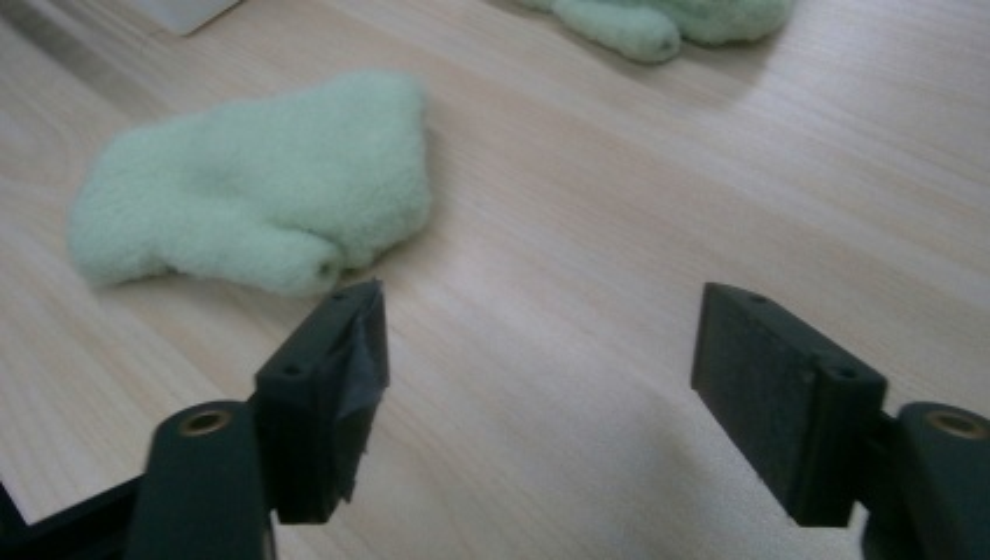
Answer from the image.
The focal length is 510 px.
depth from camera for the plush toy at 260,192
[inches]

5.7 in

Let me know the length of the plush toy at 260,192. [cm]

10.9 cm

